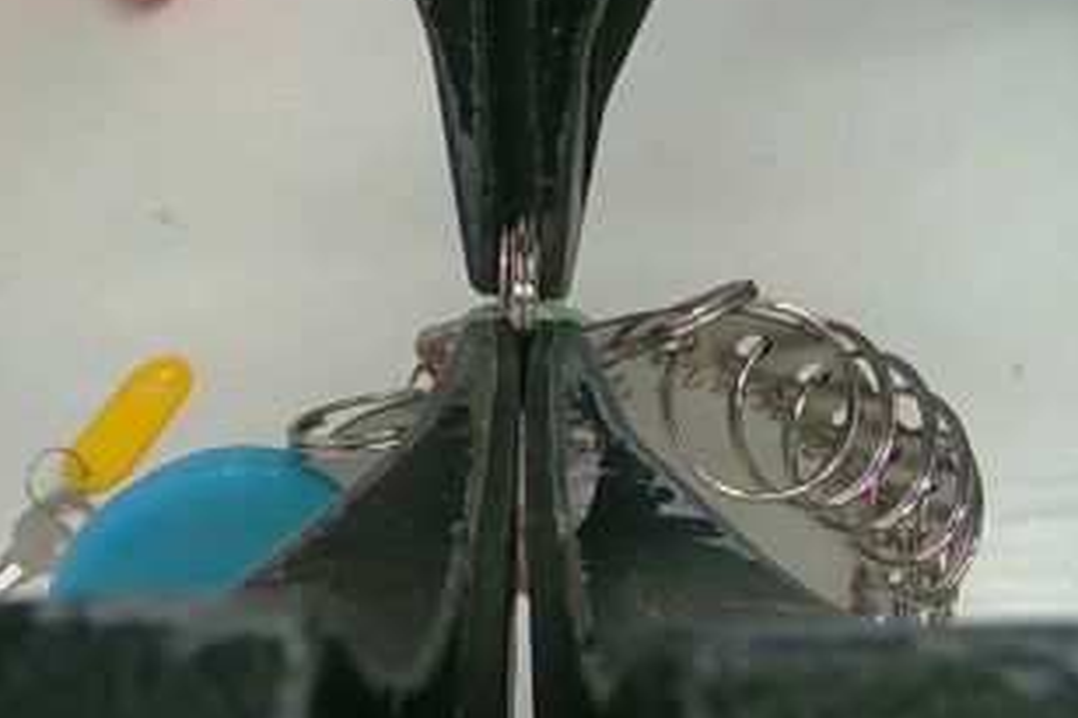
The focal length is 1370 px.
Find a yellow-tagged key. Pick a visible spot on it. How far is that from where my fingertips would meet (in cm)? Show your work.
Where the fingertips would meet: pixel (524, 342), depth ≈ 14.9 cm
Yellow-tagged key: pixel (117, 439), depth ≈ 37.9 cm
Ahead = object depth − fingertip depth = 37.9 − 14.9 = 23.0 cm
Right of the fingertips ≈ -11.7 cm
Down from the fingertips ≈ 5.7 cm
Distance = √(ahead² + right² + down²) = √(23.0² + (-11.7)² + 5.7²) = 26.4 cm
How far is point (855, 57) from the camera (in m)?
0.44
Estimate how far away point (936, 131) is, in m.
0.41
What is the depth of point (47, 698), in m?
0.03
